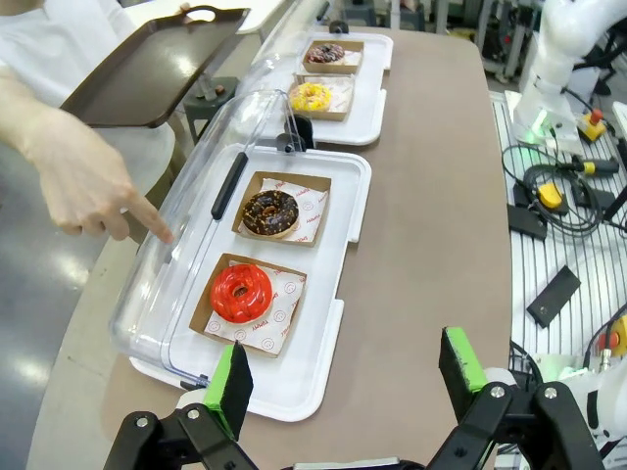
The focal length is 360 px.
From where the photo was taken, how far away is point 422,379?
447 millimetres

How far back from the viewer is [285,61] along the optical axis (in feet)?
1.831

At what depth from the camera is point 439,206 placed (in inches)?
23.12

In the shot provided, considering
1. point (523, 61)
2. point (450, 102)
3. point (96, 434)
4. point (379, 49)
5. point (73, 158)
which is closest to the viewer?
point (73, 158)

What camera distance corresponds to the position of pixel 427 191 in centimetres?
60.5

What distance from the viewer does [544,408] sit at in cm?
8.0

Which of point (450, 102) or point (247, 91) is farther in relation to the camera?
point (450, 102)

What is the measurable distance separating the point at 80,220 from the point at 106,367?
1.412m

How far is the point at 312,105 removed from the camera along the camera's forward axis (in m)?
0.710

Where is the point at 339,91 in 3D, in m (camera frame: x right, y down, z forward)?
(0.063, -0.335, 0.754)

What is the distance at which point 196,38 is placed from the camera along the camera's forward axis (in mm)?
603

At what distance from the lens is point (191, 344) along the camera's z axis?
1.600 ft

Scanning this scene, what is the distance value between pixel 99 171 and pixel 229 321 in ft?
0.985

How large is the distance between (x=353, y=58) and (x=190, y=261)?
0.720 metres

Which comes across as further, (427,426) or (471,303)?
(471,303)

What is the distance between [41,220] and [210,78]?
1.518m

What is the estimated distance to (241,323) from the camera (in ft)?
1.654

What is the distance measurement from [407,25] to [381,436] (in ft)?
8.979

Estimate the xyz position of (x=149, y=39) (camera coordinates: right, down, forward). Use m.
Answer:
(-0.351, -0.433, 0.627)

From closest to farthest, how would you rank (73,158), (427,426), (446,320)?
1. (73,158)
2. (427,426)
3. (446,320)

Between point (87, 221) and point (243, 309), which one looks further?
point (243, 309)

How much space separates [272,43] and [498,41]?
101.74 inches

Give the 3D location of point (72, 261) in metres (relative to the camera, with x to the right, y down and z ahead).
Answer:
(-1.376, 0.128, 1.723)
